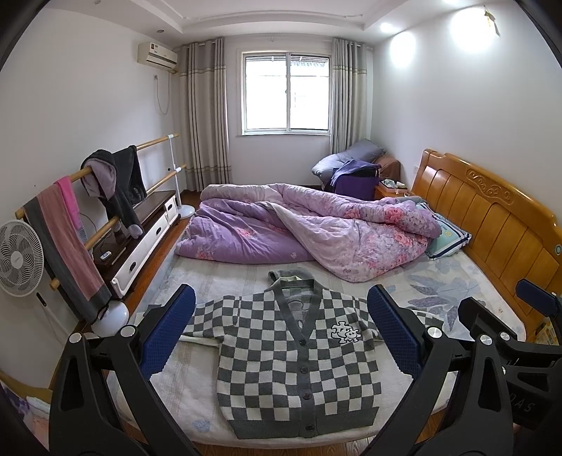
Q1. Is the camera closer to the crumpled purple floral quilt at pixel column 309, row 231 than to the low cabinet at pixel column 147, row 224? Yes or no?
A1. Yes.

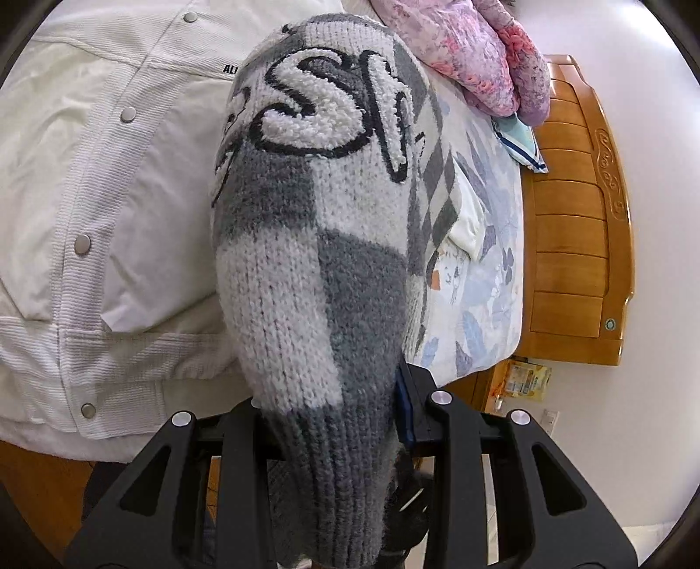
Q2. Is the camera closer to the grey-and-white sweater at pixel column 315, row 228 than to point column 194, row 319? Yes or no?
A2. Yes.

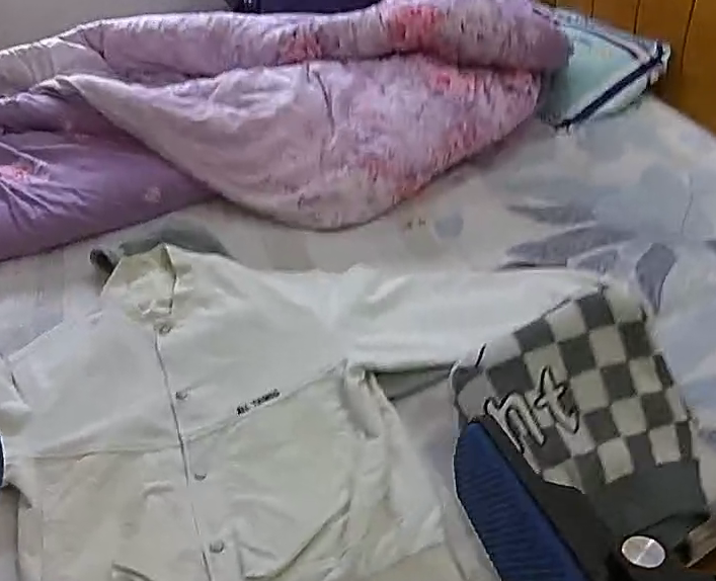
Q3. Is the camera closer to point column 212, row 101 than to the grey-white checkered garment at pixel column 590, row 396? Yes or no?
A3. No.

